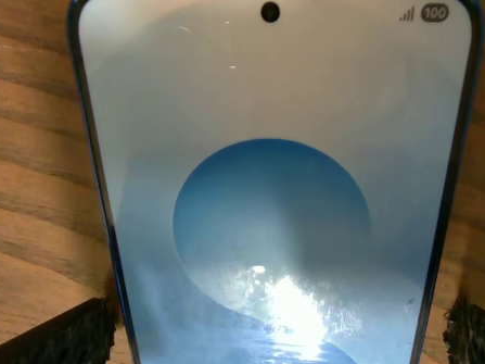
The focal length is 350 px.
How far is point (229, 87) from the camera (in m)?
0.067
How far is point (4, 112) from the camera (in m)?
0.079
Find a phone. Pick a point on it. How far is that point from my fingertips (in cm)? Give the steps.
Where the fingertips would meet: pixel (280, 321), depth ≈ 9.5 cm
Phone: pixel (277, 109), depth ≈ 6.8 cm
Ahead = object depth - fingertip depth = 6.8 - 9.5 = -2.7 cm
Right of the fingertips ≈ 0.0 cm
Down from the fingertips ≈ -5.1 cm
Distance = sqrt(ahead^2 + right^2 + down^2) = sqrt((-2.7)^2 + 0.0^2 + (-5.1)^2) = 5.8 cm
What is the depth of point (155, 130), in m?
0.071
